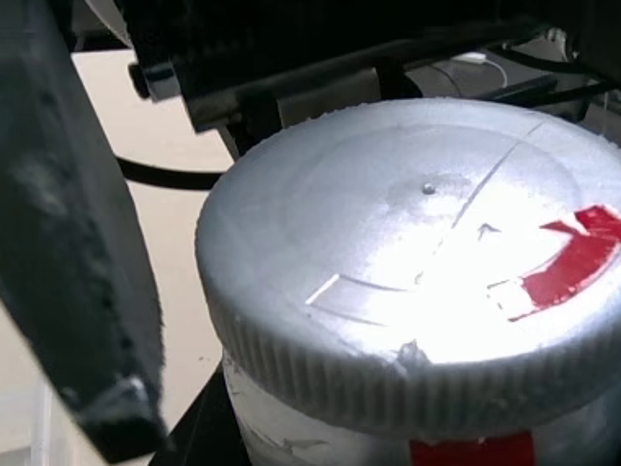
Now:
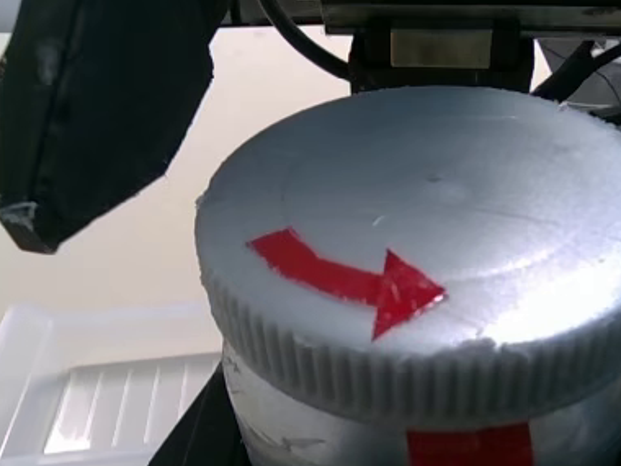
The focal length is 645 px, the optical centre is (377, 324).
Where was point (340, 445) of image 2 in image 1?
on the gripper
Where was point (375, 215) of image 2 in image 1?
moved
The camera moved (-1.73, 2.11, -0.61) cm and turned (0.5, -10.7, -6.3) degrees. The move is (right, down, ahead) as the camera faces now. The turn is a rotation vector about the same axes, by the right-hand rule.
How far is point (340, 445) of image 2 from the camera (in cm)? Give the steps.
Match in image 1: it moves with the camera, so can't triangulate
Estimated depth ≈ 7.6 cm
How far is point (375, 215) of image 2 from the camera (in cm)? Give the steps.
Match in image 1: it moved, so can't triangulate
Estimated depth ≈ 8.2 cm
